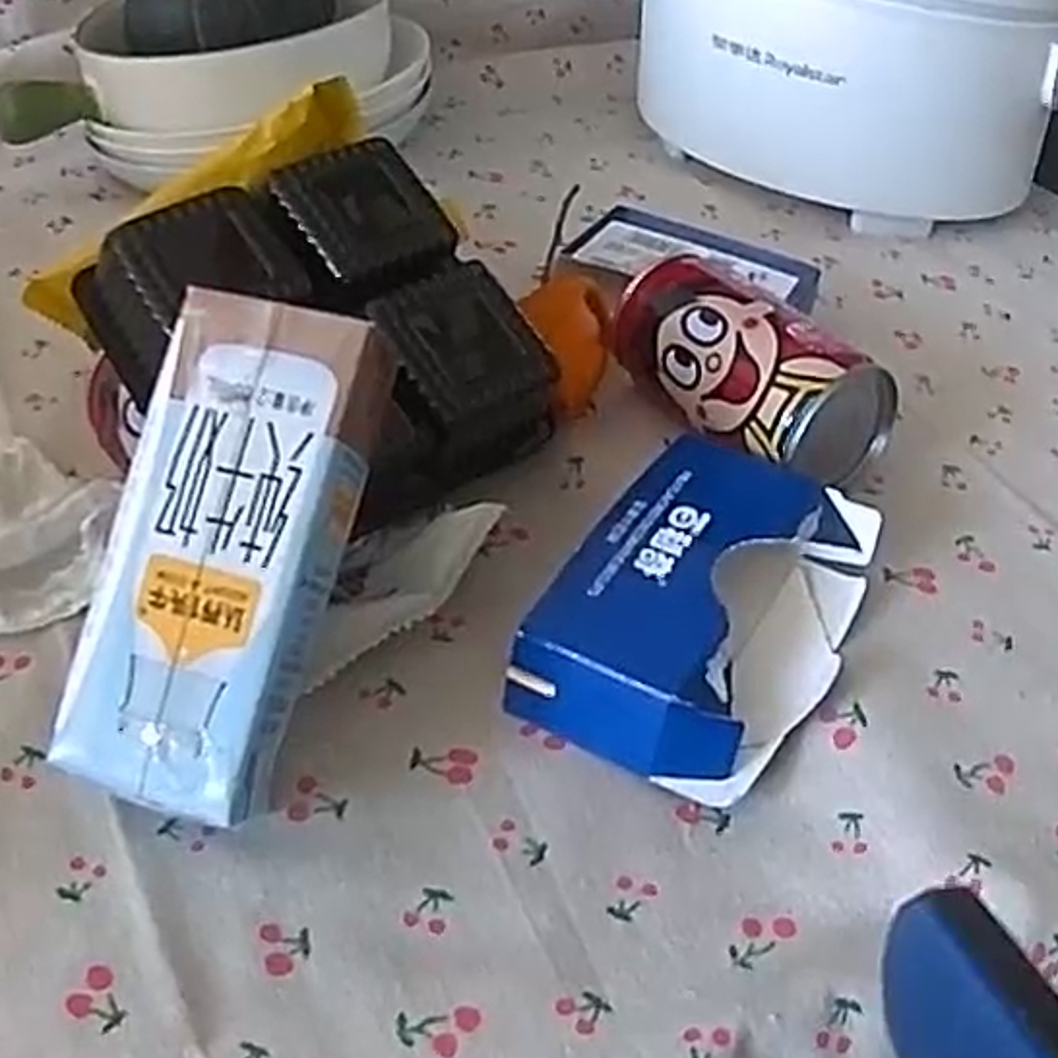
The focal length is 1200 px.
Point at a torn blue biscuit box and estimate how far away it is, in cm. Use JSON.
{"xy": [681, 646], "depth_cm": 29.3}
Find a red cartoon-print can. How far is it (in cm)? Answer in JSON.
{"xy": [756, 374], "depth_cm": 34.0}
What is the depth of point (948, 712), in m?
0.29
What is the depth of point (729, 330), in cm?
35.0
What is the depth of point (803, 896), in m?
0.27
